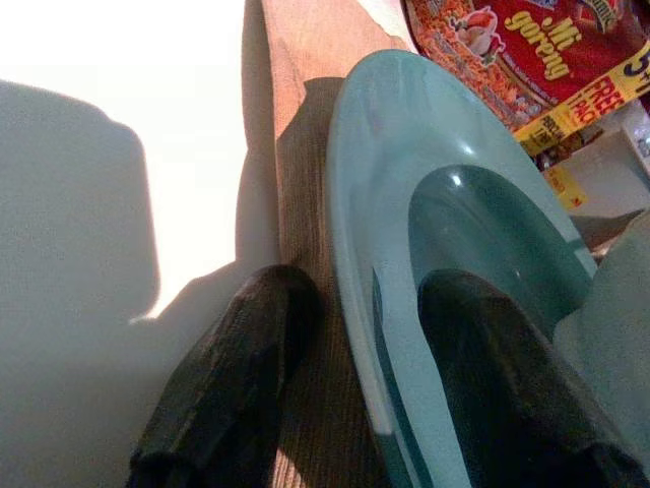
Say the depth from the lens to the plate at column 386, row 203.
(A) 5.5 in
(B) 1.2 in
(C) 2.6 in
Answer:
(A)
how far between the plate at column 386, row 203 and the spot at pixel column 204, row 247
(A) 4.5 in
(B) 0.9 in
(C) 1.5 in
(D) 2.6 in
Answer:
(D)
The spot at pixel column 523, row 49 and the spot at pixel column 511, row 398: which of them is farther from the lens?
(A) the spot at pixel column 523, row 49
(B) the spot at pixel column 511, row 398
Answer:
(A)
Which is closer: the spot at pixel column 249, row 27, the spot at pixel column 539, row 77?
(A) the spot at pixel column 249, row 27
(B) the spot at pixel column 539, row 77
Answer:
(A)
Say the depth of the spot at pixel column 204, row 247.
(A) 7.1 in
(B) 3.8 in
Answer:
(B)
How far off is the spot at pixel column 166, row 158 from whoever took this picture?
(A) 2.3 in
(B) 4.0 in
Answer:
(B)
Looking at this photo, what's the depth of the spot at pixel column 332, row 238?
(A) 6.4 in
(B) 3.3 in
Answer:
(B)
